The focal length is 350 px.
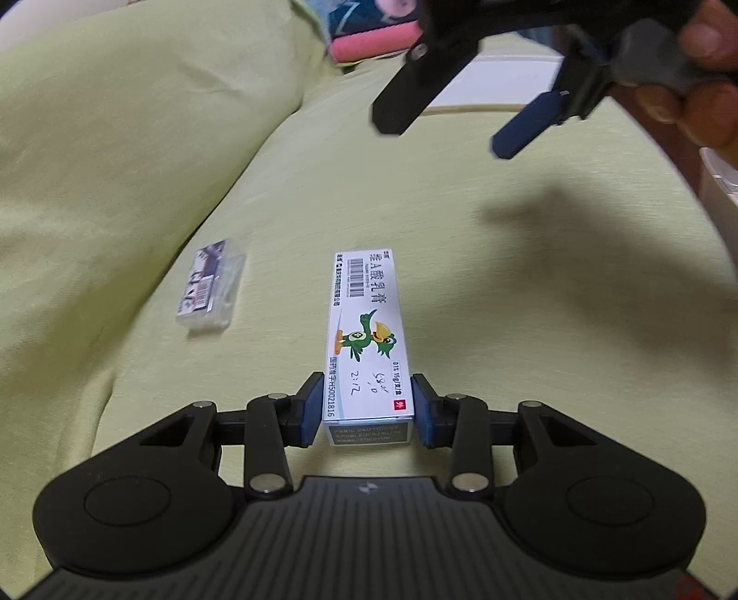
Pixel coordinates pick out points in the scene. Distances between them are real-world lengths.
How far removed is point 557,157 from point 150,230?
48.0cm

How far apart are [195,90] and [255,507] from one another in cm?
60.5

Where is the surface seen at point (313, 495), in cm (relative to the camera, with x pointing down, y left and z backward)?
(3.6, 1.1, -5.6)

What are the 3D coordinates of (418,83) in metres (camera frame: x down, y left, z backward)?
(-0.077, -0.017, -0.106)

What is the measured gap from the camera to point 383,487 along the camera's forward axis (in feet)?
0.191

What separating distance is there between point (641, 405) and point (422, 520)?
0.139 meters

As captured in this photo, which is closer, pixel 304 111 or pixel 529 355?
pixel 529 355

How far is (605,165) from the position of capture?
0.225 meters

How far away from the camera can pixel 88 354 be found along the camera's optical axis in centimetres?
30.5

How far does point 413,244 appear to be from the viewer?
0.247 m

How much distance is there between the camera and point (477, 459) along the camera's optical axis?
6.8 centimetres

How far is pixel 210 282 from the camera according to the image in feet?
0.957

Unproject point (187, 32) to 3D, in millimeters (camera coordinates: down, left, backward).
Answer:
(-482, 334, -413)

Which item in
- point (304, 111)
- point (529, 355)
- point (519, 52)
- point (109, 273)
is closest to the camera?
point (529, 355)

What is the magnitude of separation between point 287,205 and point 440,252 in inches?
8.29

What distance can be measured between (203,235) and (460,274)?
37.9 cm

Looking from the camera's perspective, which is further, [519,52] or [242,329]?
[519,52]

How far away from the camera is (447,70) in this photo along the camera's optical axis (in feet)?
0.326

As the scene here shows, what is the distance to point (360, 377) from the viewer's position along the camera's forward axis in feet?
0.473

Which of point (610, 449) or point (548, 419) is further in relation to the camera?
point (548, 419)

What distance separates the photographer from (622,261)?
6.67 inches

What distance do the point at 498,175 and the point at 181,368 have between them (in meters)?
0.322

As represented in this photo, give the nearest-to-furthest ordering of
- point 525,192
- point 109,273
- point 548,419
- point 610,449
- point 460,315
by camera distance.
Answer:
point 610,449 → point 548,419 → point 460,315 → point 525,192 → point 109,273
